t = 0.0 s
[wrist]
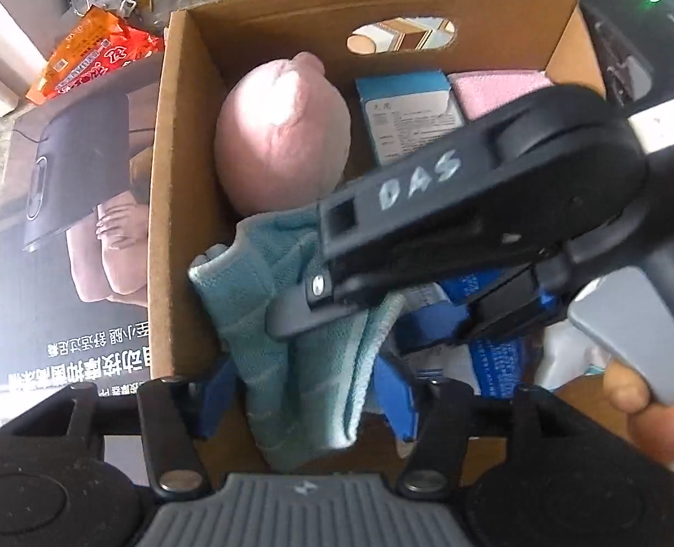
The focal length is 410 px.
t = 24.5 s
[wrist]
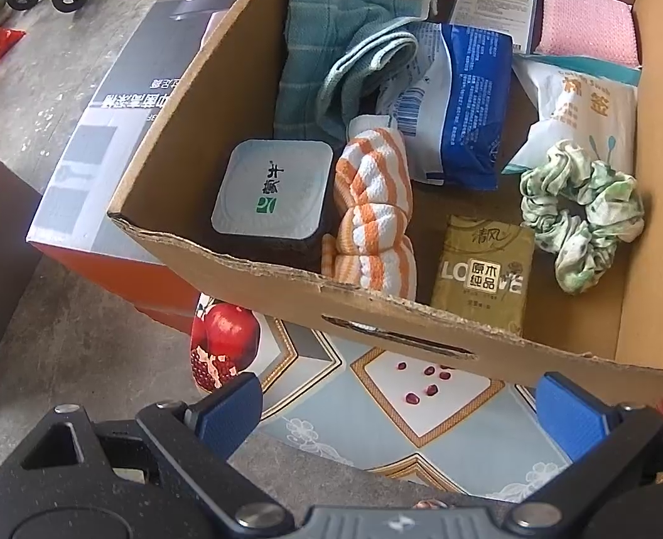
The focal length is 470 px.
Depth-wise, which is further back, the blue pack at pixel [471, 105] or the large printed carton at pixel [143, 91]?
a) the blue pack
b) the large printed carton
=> b
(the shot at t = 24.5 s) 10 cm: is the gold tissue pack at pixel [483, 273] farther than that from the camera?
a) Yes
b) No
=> a
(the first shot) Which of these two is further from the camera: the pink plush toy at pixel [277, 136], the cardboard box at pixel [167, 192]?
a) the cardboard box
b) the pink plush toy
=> b
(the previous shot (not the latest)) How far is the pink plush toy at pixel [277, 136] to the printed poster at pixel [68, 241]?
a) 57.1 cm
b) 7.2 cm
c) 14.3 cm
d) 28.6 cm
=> d
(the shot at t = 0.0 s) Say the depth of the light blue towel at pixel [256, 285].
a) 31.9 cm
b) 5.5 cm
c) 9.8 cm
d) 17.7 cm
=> d
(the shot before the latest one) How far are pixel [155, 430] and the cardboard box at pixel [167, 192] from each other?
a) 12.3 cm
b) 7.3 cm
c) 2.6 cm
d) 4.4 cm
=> a
